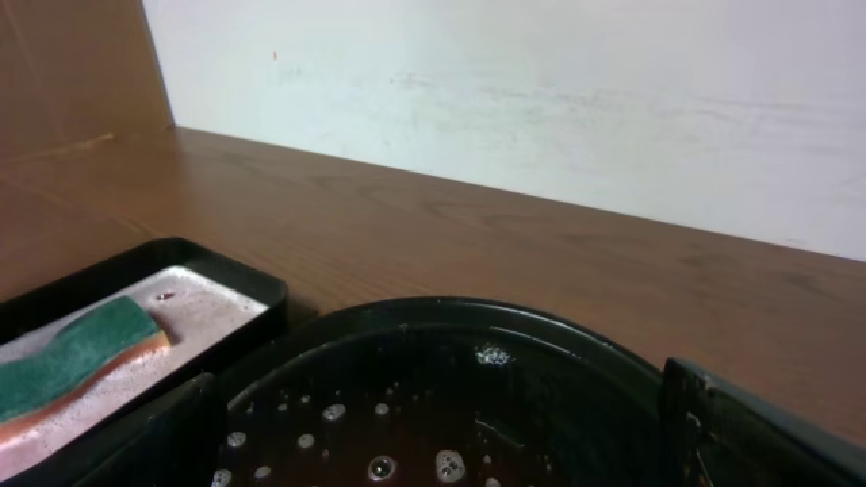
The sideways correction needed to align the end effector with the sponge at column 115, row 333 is 24 centimeters to the left.
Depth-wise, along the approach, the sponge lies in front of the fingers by 20 centimeters.
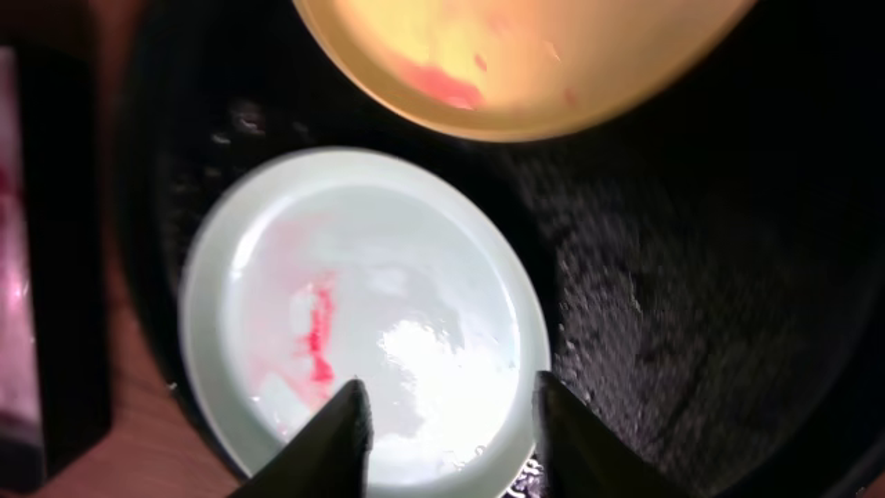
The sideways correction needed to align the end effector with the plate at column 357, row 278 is 4 centimeters to the left.
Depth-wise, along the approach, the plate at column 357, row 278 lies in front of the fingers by 12 centimeters.
